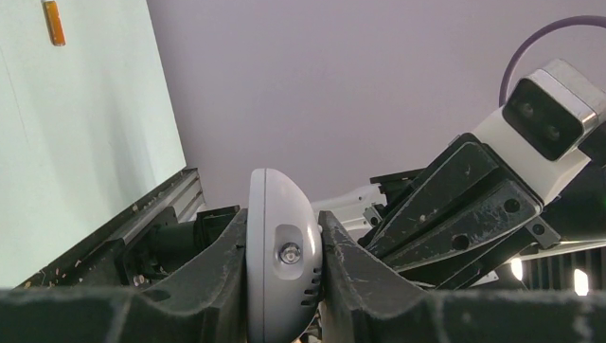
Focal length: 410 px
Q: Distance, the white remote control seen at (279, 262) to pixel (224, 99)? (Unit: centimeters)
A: About 72.5 cm
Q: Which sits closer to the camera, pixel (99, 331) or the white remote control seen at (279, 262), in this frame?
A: Pixel (99, 331)
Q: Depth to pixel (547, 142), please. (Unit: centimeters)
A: About 21.9 cm
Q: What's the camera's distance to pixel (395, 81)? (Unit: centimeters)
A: About 79.6 cm
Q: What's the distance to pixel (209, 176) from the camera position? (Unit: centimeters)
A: About 82.0 cm
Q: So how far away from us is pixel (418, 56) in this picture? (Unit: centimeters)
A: About 78.7 cm
